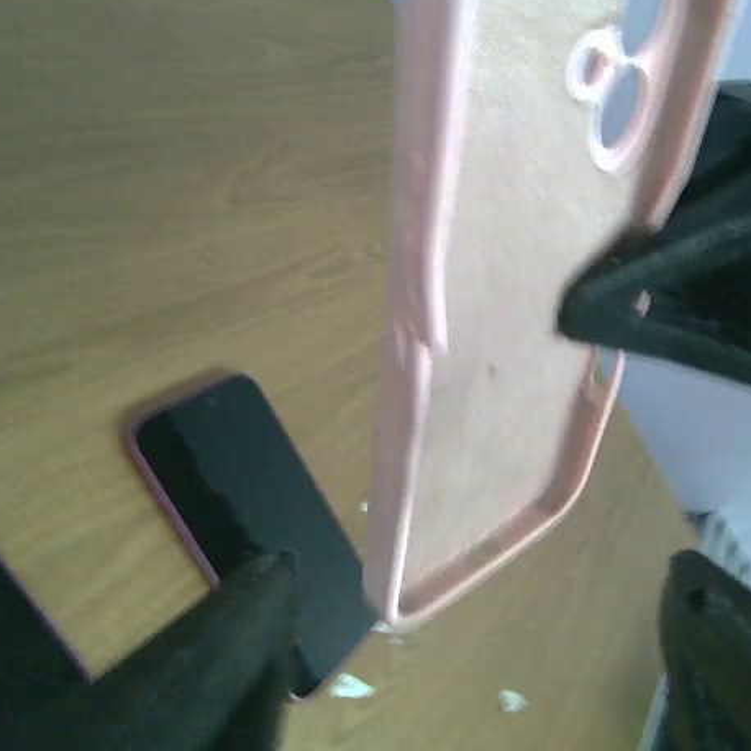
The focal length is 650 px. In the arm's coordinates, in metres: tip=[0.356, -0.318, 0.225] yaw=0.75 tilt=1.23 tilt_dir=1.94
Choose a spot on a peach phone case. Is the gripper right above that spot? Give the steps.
Peach phone case: pixel (514, 194)
Going straight down, the gripper lands at: (19, 723)
Gap right in the image ≈ -0.011 m (measured in the arm's xy plane; from this camera angle, the point appears right of the landing spot)
Gap up in the image ≈ 0.063 m
Image right, in the arm's axes = (cos(yaw), sin(yaw)) = (cos(0.75), sin(0.75)) = (0.732, 0.682)
Image up, in the arm's axes = (-sin(yaw), cos(yaw)) = (-0.682, 0.732)
Move = gap right × image right + gap up × image up = -0.011 × (0.732, 0.682) + 0.063 × (-0.682, 0.732) = (-0.051, 0.039) m
Goal = tip + move = (0.356, -0.318) + (-0.051, 0.039) = (0.305, -0.279) m
Length of the move = √((-0.051)² + 0.039²) = 0.064 m
Lined up (within 0.02 m)? 0.064 ≥ 0.02, so no
